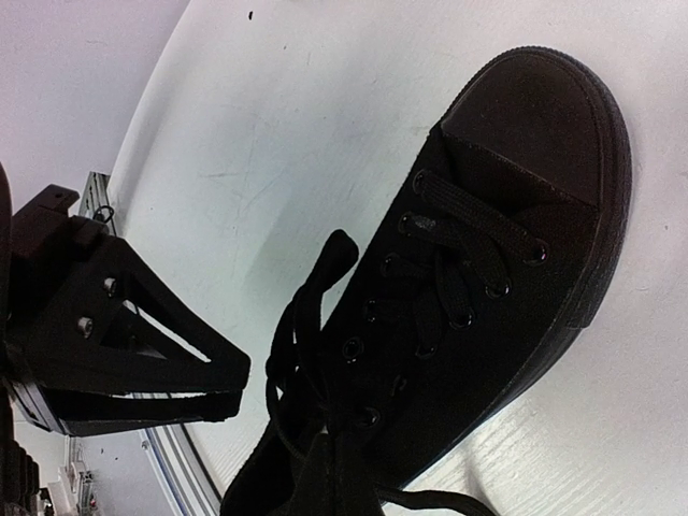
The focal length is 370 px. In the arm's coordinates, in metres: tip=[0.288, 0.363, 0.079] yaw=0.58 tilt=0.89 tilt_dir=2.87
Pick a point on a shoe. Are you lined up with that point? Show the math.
Shoe: pixel (484, 273)
Where the gripper would land if lowered straight down: (406, 416)
Error right in the image ≈ 0.030 m
Error up in the image ≈ 0.049 m
Image right, in the arm's axes = (cos(yaw), sin(yaw)) = (cos(0.58), sin(0.58)) = (0.836, 0.548)
Image up, in the arm's axes = (-sin(yaw), cos(yaw)) = (-0.548, 0.836)
Move = error right × image right + error up × image up = 0.030 × (0.836, 0.548) + 0.049 × (-0.548, 0.836) = (-0.002, 0.057) m
Goal = tip + move = (0.288, 0.363) + (-0.002, 0.057) = (0.286, 0.420) m
Distance to move = √((-0.002)² + 0.057²) = 0.057 m
Lined up (within 0.02 m)? 0.057 ≥ 0.02, so no
